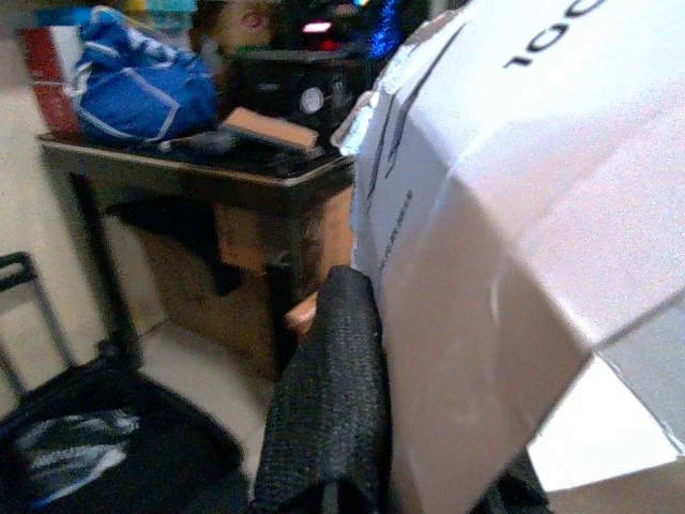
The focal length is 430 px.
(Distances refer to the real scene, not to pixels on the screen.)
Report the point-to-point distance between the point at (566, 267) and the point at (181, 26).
~46.7 inches.
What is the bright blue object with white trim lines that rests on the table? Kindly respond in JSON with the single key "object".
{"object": "bag"}
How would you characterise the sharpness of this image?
Blurry and grainy.
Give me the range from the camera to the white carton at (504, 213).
~2.2 inches.
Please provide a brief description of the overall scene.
The photo shows a cluttered indoor space, with a large, pale cardboard box close to the camera on the right. Behind it stands a dark table holding a blue bag and various other items, with brown cardboard beneath it. An open black case or bag lies on the floor at the lower left.
